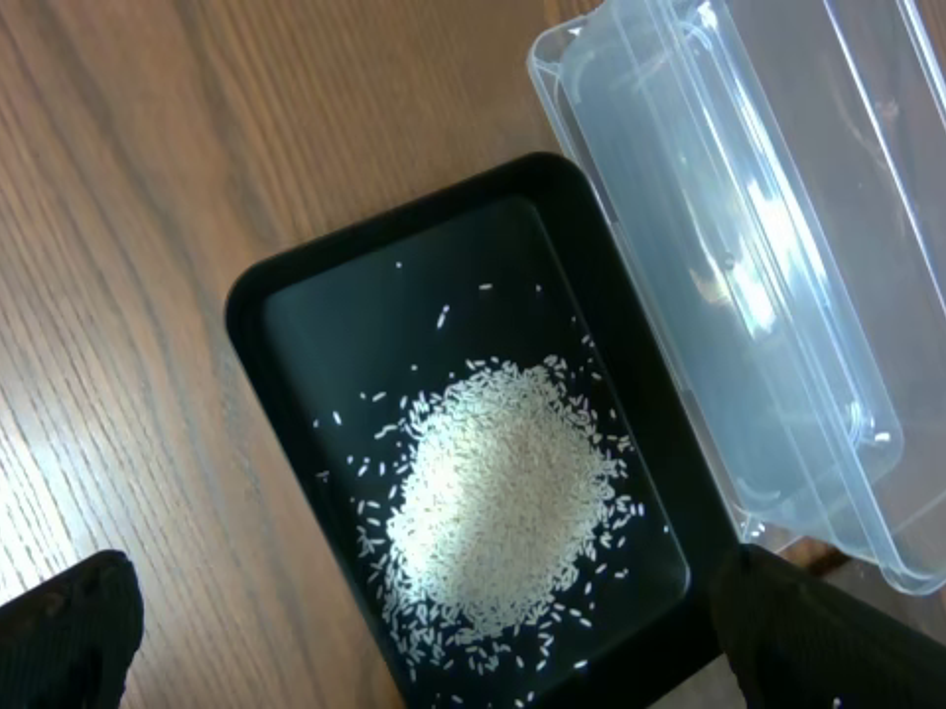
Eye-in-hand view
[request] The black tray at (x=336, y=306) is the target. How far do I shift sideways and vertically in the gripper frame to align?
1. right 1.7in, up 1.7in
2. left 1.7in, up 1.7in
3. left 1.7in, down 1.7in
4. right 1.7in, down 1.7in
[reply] 3
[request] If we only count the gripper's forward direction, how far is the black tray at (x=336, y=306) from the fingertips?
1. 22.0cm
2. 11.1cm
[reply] 1
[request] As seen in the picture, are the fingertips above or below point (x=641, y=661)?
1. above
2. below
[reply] 1
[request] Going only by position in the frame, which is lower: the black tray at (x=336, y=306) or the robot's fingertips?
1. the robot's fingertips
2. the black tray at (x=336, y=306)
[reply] 1
